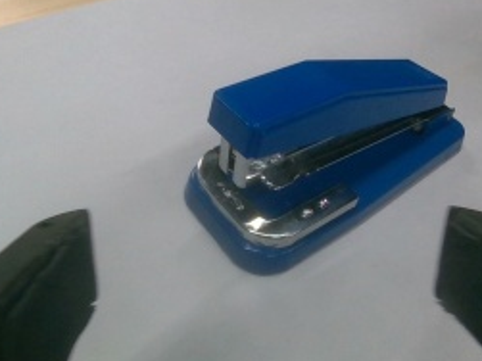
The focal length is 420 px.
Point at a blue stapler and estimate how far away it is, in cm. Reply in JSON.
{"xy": [337, 129], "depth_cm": 14.6}
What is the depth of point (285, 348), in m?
0.136
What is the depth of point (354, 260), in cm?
15.9
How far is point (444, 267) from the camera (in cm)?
9.0
